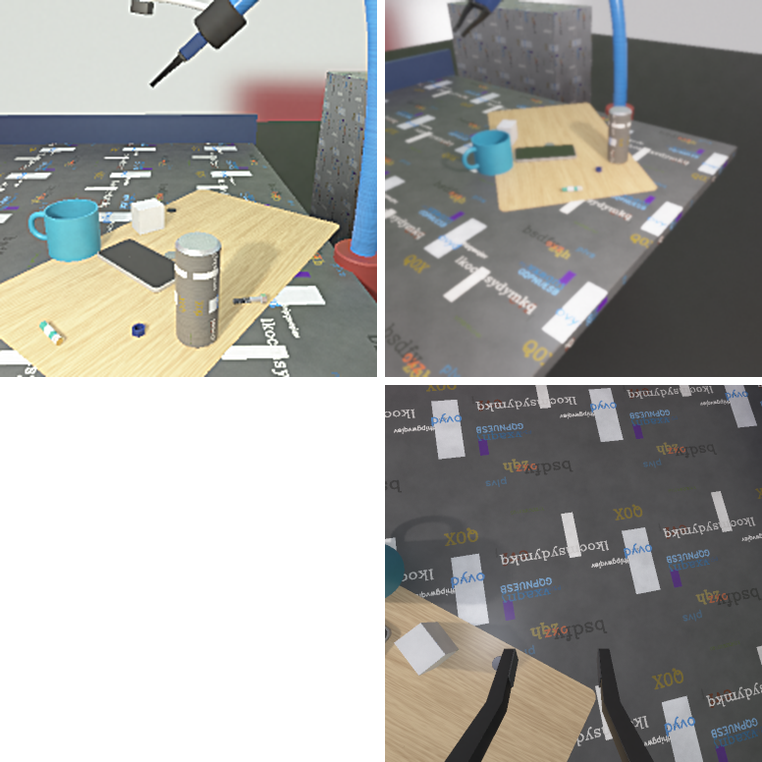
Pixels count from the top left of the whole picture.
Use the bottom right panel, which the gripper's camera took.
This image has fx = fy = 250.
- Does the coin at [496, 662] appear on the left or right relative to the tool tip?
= left
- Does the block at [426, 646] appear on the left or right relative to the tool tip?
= left
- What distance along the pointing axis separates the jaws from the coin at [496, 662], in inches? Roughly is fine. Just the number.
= 5
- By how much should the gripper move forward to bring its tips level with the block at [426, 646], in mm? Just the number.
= 111
